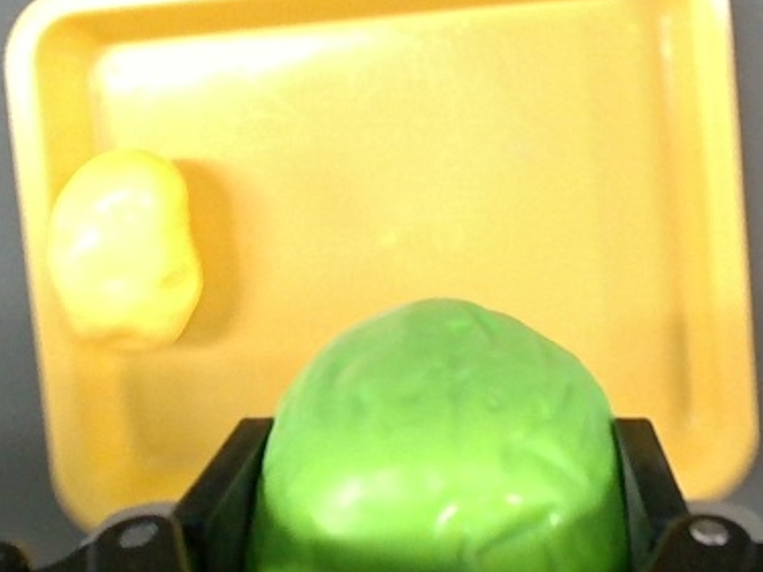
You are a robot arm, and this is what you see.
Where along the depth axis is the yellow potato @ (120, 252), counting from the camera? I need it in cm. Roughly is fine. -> 34cm.
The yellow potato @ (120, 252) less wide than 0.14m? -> Yes.
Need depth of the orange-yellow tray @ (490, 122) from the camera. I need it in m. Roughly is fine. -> 0.38m.
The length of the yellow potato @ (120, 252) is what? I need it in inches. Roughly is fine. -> 4in.
